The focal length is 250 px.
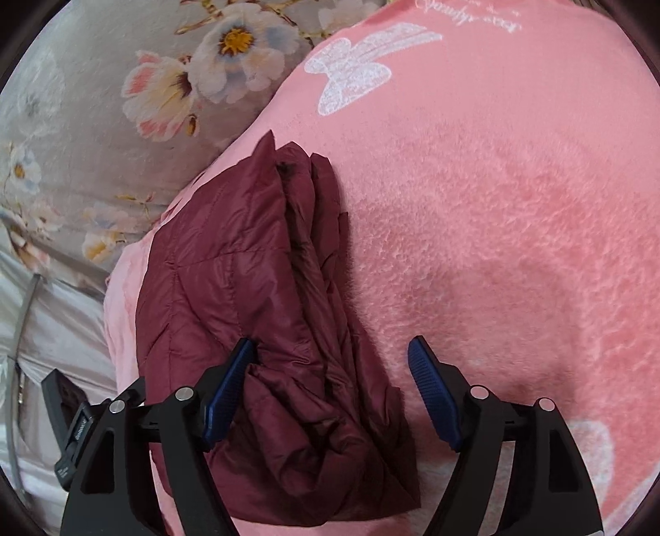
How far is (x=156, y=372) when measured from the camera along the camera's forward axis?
12.3cm

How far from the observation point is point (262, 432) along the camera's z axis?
0.275 ft

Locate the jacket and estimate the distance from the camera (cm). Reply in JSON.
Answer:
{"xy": [231, 280], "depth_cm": 12.3}

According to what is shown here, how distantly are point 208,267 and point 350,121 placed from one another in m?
0.201

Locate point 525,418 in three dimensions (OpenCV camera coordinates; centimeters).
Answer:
(6.6, 4.9, 5.7)

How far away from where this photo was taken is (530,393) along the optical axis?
2.95 inches

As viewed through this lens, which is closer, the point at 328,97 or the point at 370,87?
the point at 370,87

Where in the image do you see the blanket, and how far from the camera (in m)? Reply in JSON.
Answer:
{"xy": [515, 205], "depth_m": 0.107}

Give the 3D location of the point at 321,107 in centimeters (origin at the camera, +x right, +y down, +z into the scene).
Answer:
(-1.3, -21.4, 27.4)

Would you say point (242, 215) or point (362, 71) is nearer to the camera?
point (242, 215)

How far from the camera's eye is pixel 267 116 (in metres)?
0.376

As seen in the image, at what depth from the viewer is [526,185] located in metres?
0.105

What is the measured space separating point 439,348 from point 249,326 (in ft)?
0.300

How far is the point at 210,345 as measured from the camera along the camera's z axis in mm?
121

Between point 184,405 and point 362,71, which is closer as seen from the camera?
point 184,405

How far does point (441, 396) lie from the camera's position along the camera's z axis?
7.3 centimetres

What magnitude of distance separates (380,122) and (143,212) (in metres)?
0.697

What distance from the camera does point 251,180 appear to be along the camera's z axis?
13.5cm

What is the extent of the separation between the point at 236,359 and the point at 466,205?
14.0 centimetres
